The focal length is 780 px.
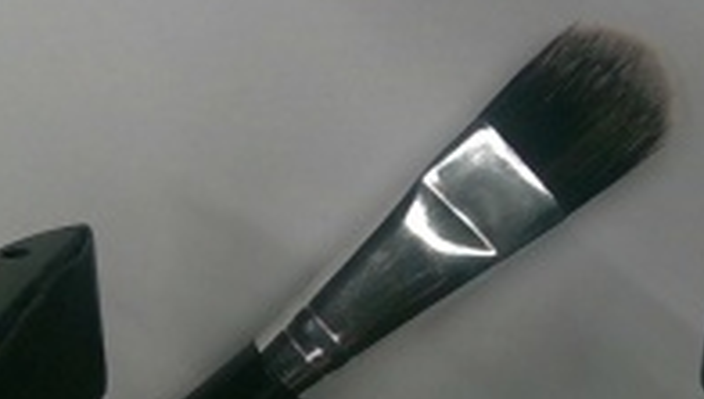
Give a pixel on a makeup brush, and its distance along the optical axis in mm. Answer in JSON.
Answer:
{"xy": [472, 203], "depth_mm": 112}

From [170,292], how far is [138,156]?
0.021 meters

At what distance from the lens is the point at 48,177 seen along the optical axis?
11.8 cm

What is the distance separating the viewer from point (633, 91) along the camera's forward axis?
0.360ft

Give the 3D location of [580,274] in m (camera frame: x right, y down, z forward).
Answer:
(0.035, 0.012, 0.119)

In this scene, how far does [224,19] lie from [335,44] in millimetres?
17

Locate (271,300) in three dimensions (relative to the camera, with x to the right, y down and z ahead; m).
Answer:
(-0.012, 0.015, 0.119)

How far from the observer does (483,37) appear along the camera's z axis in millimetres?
117

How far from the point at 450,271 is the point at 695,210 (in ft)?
0.129

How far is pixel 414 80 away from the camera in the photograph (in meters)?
0.118

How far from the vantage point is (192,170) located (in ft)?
0.387

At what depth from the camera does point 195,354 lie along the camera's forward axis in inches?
4.68

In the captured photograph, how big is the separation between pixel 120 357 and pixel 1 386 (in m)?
0.052

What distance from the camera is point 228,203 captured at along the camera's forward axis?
0.118m

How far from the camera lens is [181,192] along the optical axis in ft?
0.388
